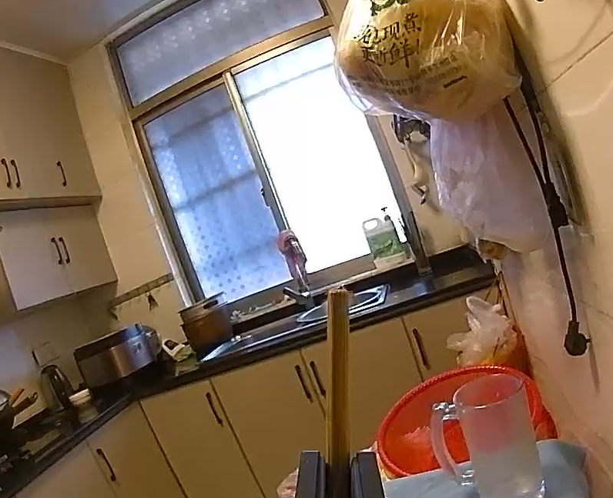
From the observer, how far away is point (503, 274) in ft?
4.194

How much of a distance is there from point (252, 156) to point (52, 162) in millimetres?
964

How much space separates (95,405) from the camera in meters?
1.628

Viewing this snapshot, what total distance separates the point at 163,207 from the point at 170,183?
0.135 metres

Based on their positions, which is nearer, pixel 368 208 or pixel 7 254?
pixel 7 254

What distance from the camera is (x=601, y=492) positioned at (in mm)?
651

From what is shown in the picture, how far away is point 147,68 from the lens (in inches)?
93.48

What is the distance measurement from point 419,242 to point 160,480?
4.713ft

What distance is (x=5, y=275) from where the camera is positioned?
62.78 inches

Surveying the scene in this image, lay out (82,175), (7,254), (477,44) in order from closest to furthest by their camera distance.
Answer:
1. (477,44)
2. (7,254)
3. (82,175)

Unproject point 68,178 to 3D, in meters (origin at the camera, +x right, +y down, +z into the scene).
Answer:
(-1.142, -0.387, 2.082)

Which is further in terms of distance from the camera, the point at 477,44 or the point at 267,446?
the point at 267,446

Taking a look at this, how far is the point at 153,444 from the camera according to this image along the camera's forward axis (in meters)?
1.713

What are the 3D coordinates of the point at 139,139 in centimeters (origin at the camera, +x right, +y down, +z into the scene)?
(-86.9, -60.0, 233.7)

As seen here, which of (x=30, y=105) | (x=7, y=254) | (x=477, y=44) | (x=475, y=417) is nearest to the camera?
(x=475, y=417)

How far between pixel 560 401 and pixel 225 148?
191.7 centimetres

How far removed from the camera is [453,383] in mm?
976

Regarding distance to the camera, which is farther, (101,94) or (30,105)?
(101,94)

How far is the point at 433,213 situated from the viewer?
77.90 inches

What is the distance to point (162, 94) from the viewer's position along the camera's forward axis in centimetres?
233.5

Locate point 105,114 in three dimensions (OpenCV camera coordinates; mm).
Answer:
(-1055, -756, 2299)

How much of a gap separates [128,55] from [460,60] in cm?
238.8

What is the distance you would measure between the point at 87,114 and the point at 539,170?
2.367m
